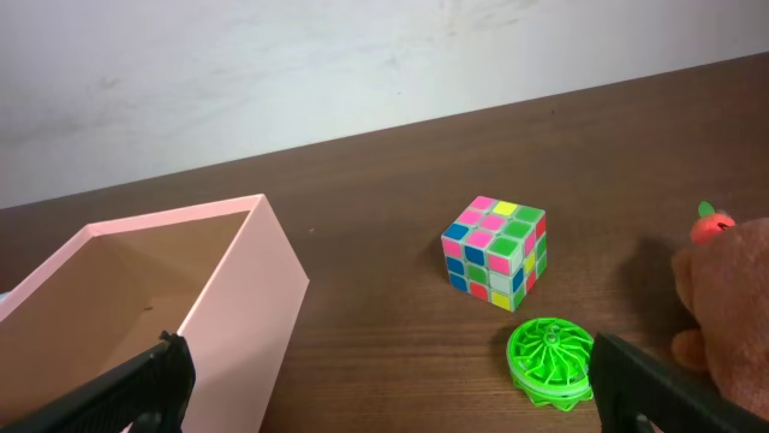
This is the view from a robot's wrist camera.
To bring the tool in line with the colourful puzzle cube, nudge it right.
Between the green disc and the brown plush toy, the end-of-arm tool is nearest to the green disc.
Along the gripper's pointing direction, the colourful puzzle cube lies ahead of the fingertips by 15.8 cm.
